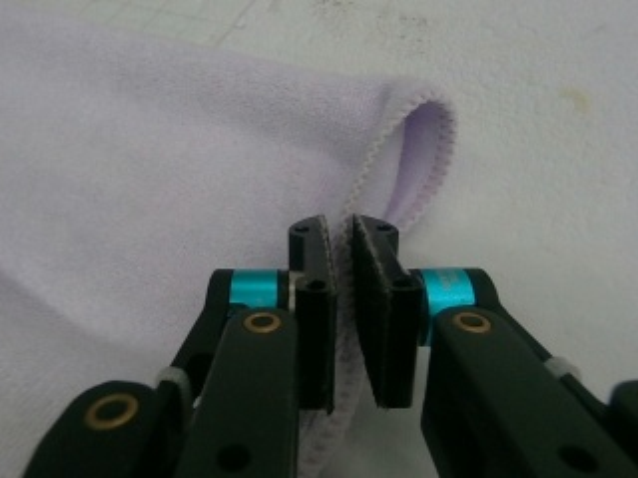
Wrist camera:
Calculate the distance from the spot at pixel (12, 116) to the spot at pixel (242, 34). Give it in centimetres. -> ~9.4 cm
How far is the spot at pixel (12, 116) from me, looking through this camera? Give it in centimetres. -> ~15.9 cm
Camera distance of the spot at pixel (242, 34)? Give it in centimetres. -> ~16.7 cm
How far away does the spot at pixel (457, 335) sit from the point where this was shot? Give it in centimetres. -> ~6.7 cm
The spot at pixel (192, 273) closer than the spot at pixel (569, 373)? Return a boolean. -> false
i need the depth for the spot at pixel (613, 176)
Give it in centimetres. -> ~12.0 cm
